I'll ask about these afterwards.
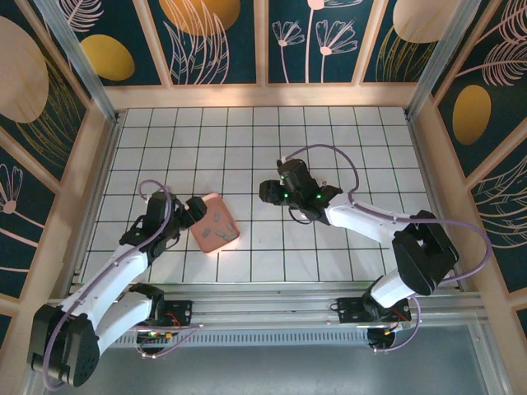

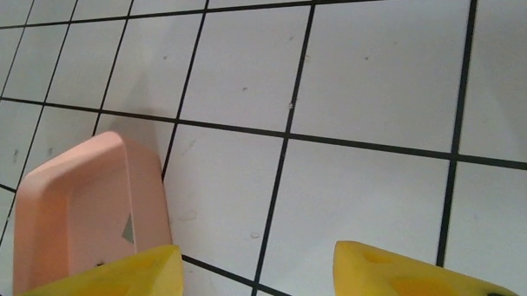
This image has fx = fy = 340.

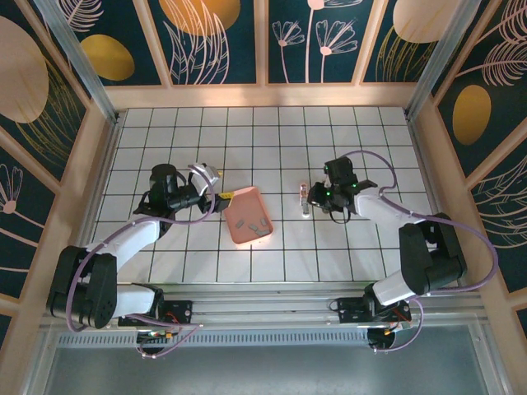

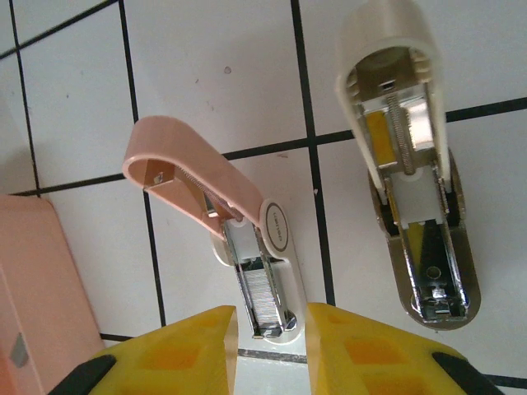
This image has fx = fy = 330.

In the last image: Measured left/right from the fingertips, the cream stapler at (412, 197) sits 1.9 inches right.
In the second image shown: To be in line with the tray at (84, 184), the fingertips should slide 6.1 inches left.
